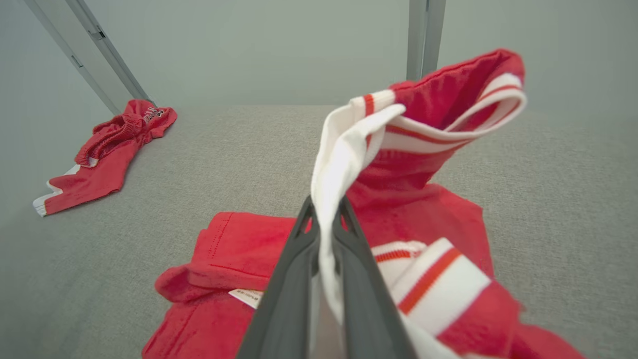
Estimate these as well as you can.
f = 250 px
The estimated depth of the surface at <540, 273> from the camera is 0.181 meters.
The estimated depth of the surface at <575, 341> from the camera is 0.150 meters.
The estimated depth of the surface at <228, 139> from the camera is 0.387 meters.
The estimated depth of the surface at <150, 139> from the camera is 0.432 meters.
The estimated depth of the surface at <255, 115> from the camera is 0.438 meters.
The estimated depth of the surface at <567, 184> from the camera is 0.228 meters.
